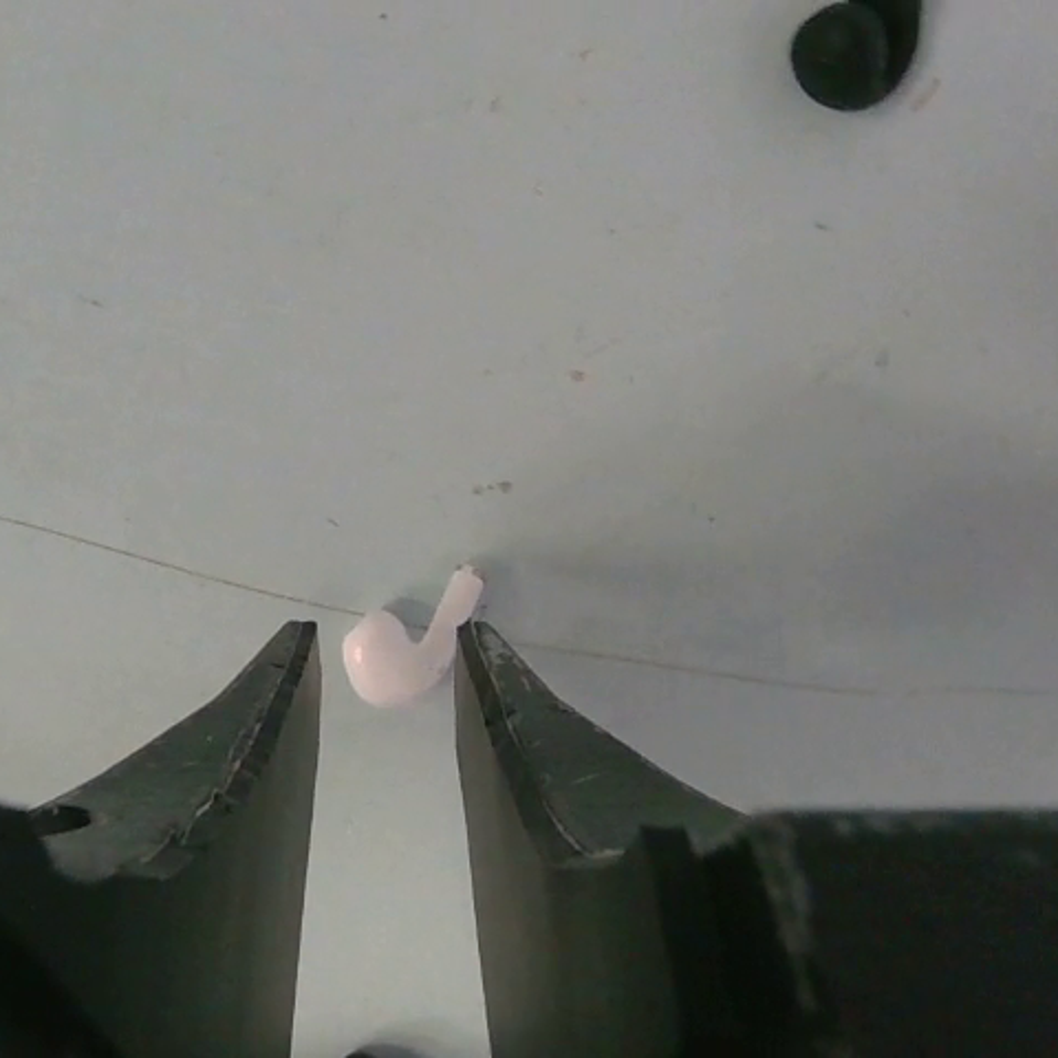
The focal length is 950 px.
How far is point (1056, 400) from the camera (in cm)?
19.9
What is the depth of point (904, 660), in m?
0.208
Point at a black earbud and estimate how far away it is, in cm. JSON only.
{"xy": [845, 82], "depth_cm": 16.7}
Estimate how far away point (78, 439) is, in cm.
16.6
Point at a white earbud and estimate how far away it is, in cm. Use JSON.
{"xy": [397, 666], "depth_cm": 18.6}
